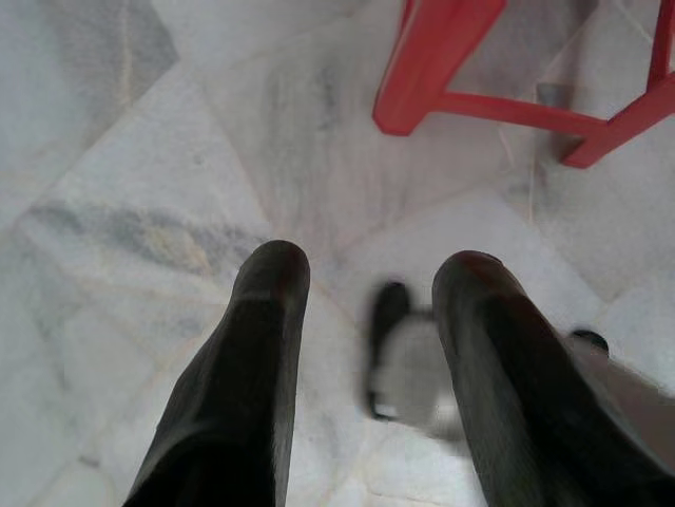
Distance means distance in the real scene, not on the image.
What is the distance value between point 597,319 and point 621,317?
3.7cm

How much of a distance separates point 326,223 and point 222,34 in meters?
0.331

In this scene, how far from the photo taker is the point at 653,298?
2.110 feet

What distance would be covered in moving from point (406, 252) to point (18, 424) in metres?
0.650

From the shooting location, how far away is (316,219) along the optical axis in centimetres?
64.6

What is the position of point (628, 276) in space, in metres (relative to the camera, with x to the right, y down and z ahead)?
(0.439, 0.038, 0.644)

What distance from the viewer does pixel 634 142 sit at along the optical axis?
0.645 m

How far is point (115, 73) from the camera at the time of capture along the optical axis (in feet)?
2.162

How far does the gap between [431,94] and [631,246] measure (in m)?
0.405

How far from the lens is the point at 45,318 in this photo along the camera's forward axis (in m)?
0.657

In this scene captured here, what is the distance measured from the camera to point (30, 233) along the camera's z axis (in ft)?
2.163

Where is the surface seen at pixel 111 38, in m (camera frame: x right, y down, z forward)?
(-0.351, -0.328, 0.660)

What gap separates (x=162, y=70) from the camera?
656 mm

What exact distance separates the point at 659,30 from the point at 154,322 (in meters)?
0.771

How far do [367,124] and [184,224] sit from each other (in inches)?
12.45

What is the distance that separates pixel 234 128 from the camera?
65.1cm

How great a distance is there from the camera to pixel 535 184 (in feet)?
2.114

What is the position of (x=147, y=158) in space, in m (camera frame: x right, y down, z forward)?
(-0.292, -0.141, 0.654)
